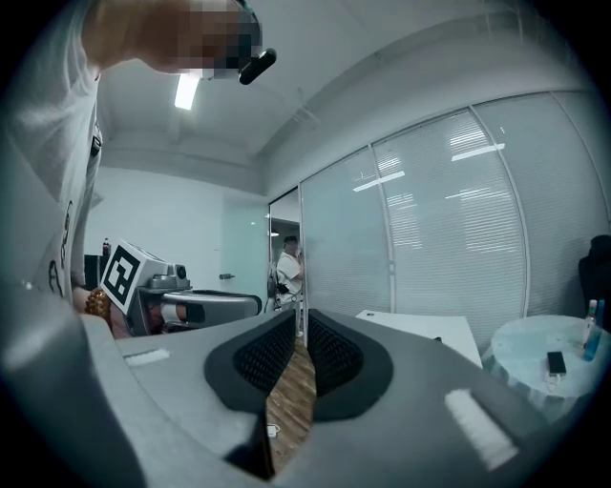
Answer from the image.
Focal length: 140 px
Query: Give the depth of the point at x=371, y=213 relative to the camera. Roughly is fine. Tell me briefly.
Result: About 1.5 metres.
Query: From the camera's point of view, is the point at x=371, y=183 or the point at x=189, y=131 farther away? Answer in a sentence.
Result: The point at x=189, y=131 is farther.
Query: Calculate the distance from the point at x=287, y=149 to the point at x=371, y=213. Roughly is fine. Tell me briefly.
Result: Somewhere around 2.2 metres.
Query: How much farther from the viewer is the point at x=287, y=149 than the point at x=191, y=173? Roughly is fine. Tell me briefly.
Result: Approximately 0.6 metres.
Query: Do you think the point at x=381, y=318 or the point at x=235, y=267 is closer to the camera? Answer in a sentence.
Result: It looks like the point at x=381, y=318 is nearer.
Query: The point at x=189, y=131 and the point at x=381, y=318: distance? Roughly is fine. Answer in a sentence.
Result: My estimate is 4.1 metres.
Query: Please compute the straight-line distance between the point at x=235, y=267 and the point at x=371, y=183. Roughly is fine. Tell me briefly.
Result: Approximately 2.5 metres.
